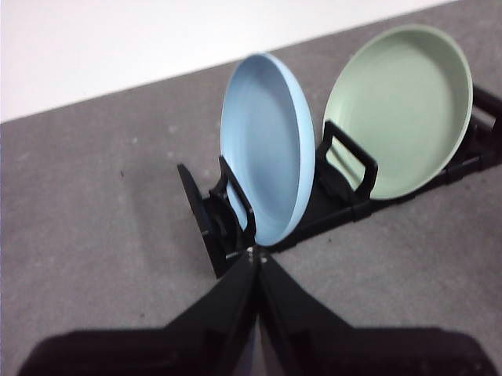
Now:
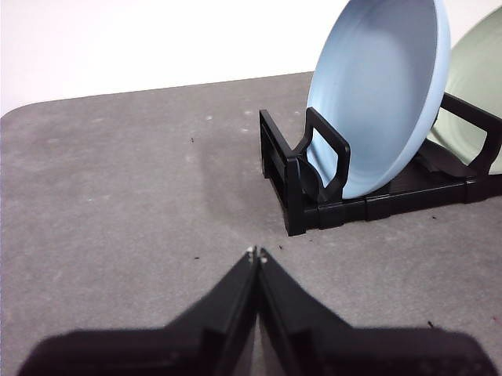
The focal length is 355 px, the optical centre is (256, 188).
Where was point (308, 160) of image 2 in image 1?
[228, 196]
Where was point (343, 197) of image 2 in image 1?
[257, 243]
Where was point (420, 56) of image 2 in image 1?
[297, 133]
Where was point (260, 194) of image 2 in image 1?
[191, 234]
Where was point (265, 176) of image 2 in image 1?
[193, 214]
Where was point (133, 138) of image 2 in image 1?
[64, 178]
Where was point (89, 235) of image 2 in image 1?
[45, 306]
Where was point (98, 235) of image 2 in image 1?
[53, 305]
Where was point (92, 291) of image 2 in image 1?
hidden
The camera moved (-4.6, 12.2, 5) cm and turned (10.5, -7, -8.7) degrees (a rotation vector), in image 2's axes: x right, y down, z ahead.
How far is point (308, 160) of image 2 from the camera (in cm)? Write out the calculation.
In image 1: (228, 196)
Lens distortion: small
Corrected for the turn = (228, 196) rotated by (-10.5, 7, 8.7) degrees = (265, 261)
Shift in y = 261 − 160 = 101 px
Pixels from centre = 261 − 188 = 73 px
Depth = (focal length × move down − pixels from centre × move ahead) / shift = (355 × 12.2 − 73 × 5) / 101 = (4331 − 365) / 101 = 3966 / 101 = 39.3 cm
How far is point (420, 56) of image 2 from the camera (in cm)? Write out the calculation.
In image 1: (297, 133)
Lens distortion: small
Corrected for the turn = (297, 133) rotated by (-10.5, 7, 8.7) degrees = (344, 208)
Shift in y = 208 − 56 = 152 px
Pixels from centre = 208 − 188 = 20 px
Depth = (focal length × move down − pixels from centre × move ahead) / shift = (355 × 12.2 − 20 × 5) / 152 = (4331 − 100) / 152 = 4231 / 152 = 27.8 cm
